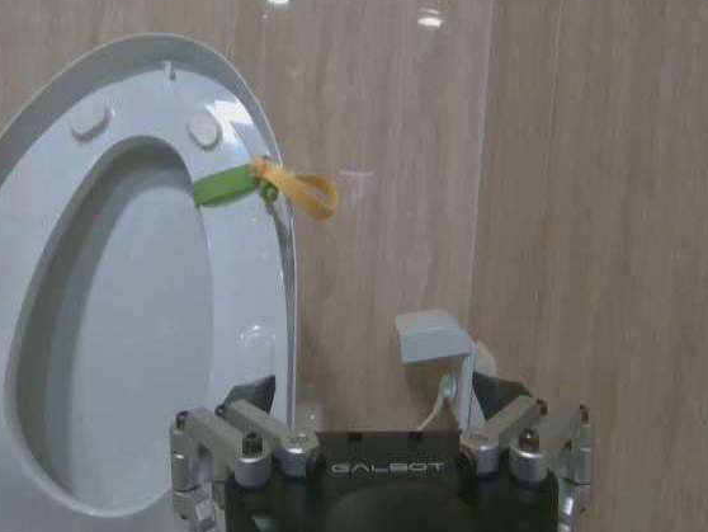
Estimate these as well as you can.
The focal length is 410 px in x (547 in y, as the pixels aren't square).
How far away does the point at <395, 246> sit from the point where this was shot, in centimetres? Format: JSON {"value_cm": 77.6}
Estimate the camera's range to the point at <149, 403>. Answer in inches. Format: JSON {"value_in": 19.2}
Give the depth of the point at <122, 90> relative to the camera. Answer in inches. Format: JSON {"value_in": 18.9}
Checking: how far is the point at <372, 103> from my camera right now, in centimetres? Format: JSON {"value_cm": 74.7}
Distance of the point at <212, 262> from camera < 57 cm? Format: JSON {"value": true}
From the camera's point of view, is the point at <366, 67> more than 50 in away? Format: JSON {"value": false}
